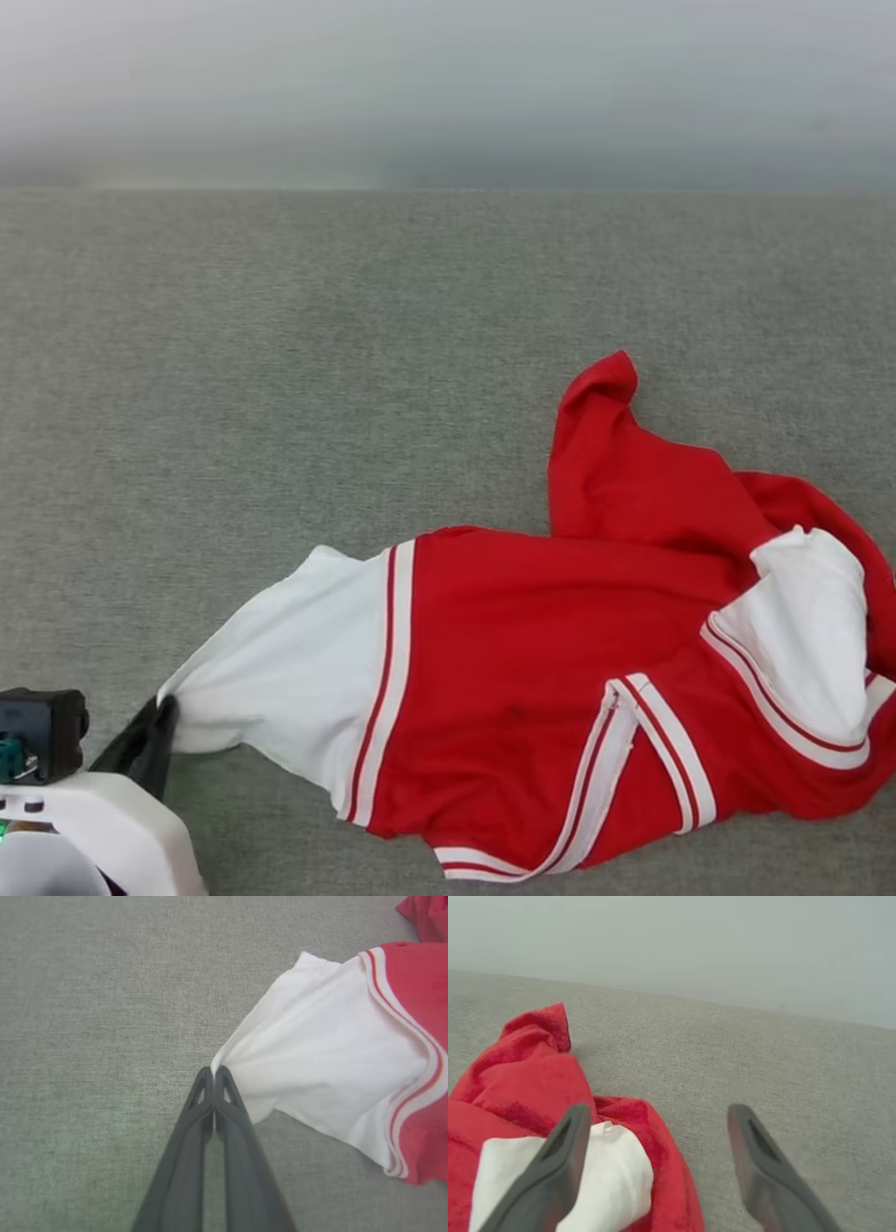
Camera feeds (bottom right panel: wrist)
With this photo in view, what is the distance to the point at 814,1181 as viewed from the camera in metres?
0.212

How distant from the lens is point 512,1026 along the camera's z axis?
0.869ft

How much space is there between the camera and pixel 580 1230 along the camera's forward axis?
0.136 metres

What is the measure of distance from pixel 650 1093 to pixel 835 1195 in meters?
0.143

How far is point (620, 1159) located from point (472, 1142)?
0.093 metres

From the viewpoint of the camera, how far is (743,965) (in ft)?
1.839

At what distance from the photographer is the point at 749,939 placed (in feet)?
1.763

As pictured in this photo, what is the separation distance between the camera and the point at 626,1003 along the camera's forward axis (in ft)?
1.334

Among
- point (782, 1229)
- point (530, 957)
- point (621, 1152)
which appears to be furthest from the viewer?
point (530, 957)

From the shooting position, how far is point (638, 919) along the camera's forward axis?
0.564 meters

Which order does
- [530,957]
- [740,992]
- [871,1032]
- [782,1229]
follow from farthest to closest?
[530,957]
[740,992]
[871,1032]
[782,1229]

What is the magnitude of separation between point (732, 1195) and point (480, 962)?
2.333ft

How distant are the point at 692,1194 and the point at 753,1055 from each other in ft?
0.552

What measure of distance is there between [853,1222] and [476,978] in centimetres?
50.5

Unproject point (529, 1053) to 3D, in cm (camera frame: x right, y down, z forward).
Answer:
(-10.3, -0.7, 24.5)

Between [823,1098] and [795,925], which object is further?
[795,925]

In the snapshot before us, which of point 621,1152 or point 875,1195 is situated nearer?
point 621,1152

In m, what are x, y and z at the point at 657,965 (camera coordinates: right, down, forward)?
(-0.026, -0.165, 0.598)

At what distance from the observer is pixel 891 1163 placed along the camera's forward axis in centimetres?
22.6

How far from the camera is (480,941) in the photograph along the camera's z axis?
2.195 feet

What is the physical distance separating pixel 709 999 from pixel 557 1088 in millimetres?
436

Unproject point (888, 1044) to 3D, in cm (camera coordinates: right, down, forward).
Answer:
(21.2, -1.8, 35.1)

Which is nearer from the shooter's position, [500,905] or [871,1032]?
[871,1032]
